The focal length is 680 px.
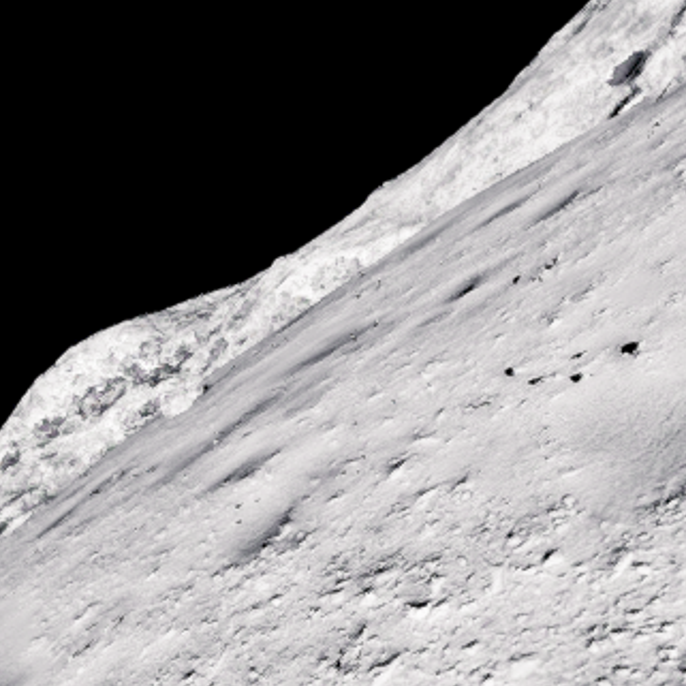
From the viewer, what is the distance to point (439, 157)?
38.2 feet

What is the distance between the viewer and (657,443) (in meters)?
2.89

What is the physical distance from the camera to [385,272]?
8206 mm

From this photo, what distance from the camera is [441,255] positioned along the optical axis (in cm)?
737

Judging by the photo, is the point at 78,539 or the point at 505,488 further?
the point at 78,539

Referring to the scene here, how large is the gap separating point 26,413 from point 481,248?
873 centimetres

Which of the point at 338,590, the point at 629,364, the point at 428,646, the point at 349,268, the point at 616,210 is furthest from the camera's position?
the point at 349,268

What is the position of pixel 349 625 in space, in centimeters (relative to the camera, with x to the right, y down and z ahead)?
(3, 122, 283)

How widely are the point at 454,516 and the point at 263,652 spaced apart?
1079 mm

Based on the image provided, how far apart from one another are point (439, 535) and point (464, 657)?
2.37 feet

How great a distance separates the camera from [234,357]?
10279 millimetres

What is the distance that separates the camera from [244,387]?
7.18 metres

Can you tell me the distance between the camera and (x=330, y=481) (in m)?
4.00

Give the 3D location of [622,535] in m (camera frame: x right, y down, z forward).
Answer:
(1.01, 0.72, 2.54)

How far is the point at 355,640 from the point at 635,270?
2752 mm

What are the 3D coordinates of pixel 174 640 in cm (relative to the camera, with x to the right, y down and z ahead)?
(-90, 159, 339)

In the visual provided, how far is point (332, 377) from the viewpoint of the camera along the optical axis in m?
5.70

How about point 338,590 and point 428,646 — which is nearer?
point 428,646

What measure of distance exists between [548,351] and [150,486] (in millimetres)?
3581

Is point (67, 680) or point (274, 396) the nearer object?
point (67, 680)

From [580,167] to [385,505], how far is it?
4972 mm

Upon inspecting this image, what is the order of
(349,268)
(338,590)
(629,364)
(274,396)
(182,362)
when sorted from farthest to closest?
(182,362)
(349,268)
(274,396)
(629,364)
(338,590)

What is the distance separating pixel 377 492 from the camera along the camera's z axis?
11.9 feet
